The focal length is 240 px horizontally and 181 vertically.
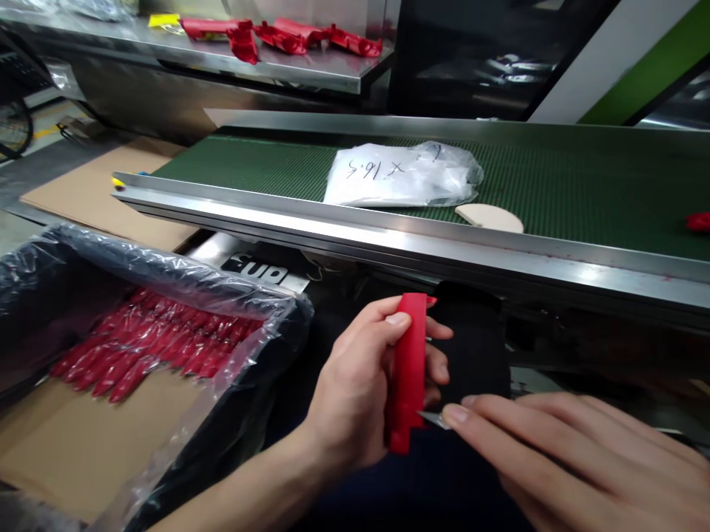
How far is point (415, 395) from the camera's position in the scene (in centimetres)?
14.3

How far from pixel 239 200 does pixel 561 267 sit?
1.538ft

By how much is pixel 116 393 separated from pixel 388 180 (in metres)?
0.797

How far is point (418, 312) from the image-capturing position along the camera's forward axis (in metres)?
0.161

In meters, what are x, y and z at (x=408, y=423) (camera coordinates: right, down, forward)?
(0.032, 0.125, 0.138)

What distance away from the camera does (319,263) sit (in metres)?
0.471

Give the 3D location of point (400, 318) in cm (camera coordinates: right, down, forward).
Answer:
(3.1, 4.7, 15.7)

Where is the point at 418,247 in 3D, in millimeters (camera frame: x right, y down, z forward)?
(83, -33, 309)

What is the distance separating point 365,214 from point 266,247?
0.397 m

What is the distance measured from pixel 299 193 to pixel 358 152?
14.1 centimetres

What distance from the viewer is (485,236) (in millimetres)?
293

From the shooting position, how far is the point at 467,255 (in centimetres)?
29.0

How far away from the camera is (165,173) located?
0.493 m

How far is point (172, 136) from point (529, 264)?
1.157m

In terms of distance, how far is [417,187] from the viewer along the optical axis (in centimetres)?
35.6

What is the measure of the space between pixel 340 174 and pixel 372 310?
0.317 m

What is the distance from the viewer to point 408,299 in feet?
0.552

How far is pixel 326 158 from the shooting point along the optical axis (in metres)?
0.450
